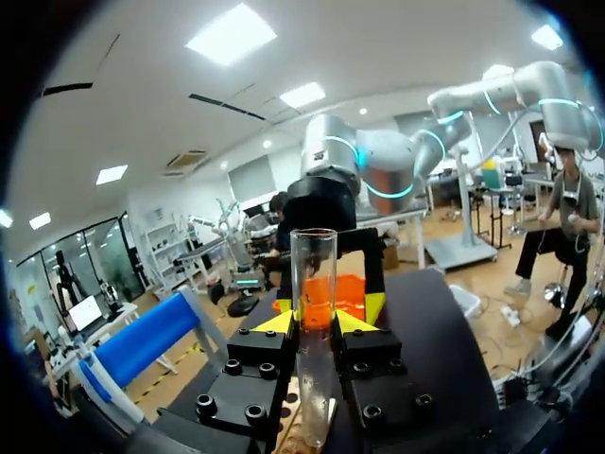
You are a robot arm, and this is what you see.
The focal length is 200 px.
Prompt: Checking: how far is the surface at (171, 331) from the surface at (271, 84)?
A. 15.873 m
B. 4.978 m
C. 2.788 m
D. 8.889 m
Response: C.

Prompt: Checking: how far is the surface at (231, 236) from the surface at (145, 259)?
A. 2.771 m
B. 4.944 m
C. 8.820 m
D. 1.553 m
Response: A.

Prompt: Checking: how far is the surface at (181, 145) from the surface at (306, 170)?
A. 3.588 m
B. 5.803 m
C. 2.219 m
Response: A.

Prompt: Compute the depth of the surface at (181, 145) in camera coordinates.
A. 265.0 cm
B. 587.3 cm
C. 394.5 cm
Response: A.

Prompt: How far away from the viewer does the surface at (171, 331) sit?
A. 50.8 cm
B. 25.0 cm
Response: B.

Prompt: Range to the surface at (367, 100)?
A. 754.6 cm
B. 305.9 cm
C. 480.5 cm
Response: B.

